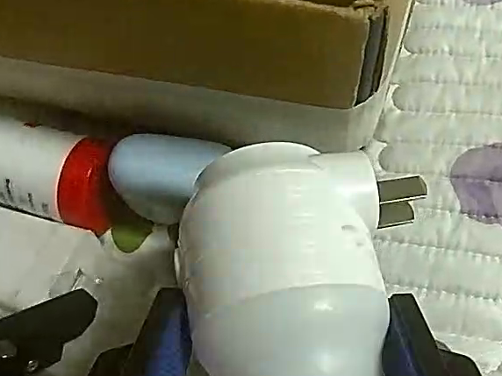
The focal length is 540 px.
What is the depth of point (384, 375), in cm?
9.7
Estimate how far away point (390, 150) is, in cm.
20.8
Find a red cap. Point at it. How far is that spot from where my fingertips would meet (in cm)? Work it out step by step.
Where the fingertips would meet: at (291, 314), depth ≈ 12.9 cm
Red cap: at (84, 187), depth ≈ 17.9 cm
Forward = object depth - fingertip depth = 17.9 - 12.9 = 5.0 cm
Right of the fingertips ≈ -7.1 cm
Down from the fingertips ≈ -2.9 cm
Straight-line distance = √(forward² + right² + down²) = √(5.0² + (-7.1)² + (-2.9)²) = 9.2 cm
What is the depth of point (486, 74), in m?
0.21
